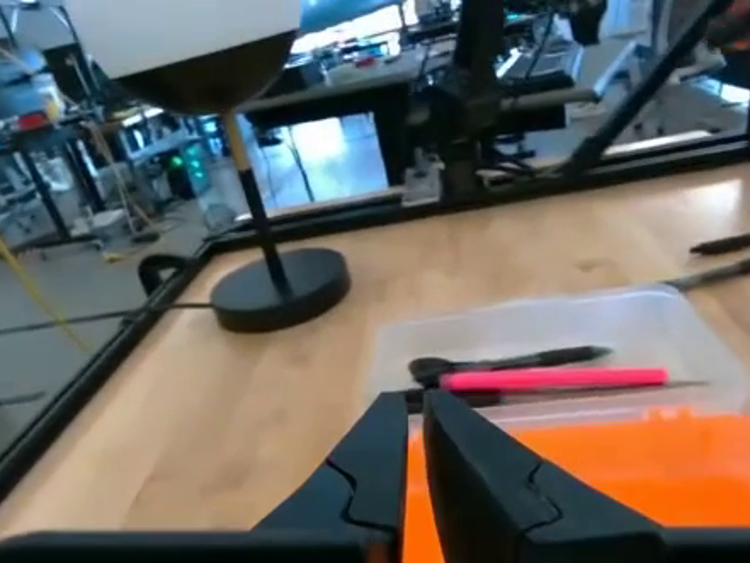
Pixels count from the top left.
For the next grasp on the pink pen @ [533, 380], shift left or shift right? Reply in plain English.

Aligning the TCP with the pink pen @ [533, 380] requires a shift to the right.

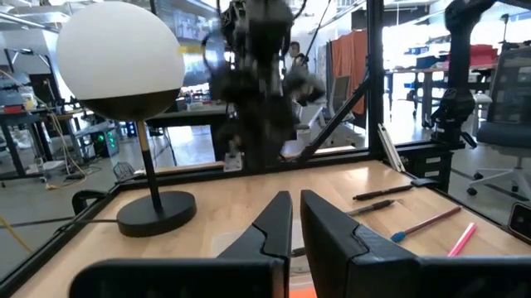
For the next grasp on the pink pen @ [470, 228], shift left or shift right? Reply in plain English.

Aligning the TCP with the pink pen @ [470, 228] requires a shift to the right.

